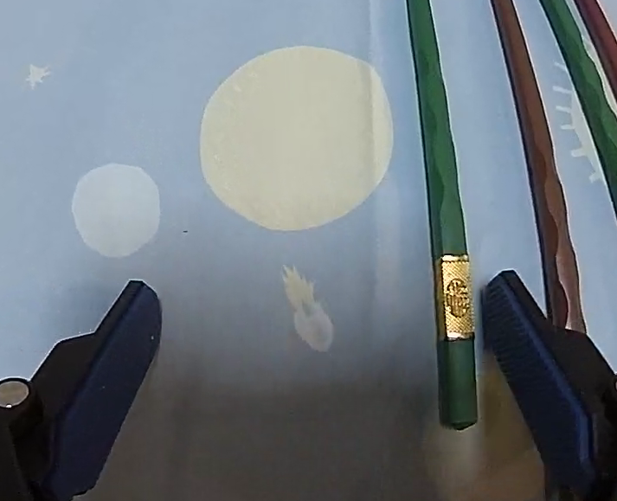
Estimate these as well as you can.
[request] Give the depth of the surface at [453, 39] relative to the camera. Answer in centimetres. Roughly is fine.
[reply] About 14 centimetres from the camera.
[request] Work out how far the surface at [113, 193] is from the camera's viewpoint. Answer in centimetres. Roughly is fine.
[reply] I'd estimate 13 centimetres.
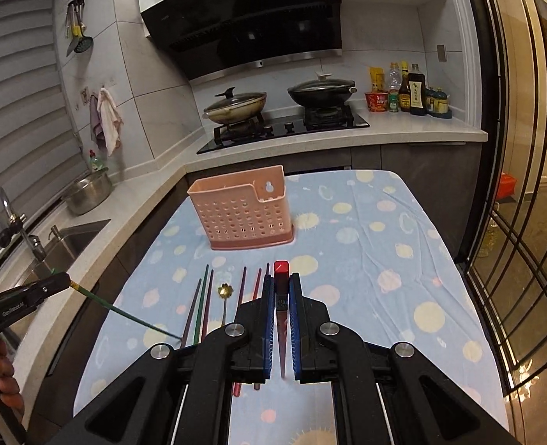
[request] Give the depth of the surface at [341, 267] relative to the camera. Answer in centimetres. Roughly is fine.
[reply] About 40 centimetres from the camera.
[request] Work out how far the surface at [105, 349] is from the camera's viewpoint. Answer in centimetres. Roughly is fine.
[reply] I'd estimate 33 centimetres.
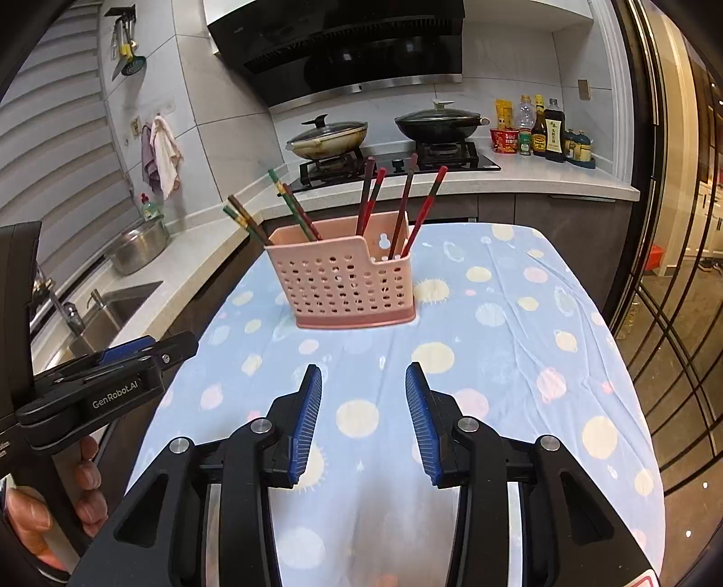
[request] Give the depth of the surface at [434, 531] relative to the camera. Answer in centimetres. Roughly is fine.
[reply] About 18 centimetres from the camera.
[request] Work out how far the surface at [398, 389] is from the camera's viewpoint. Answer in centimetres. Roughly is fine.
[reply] I'd estimate 32 centimetres.
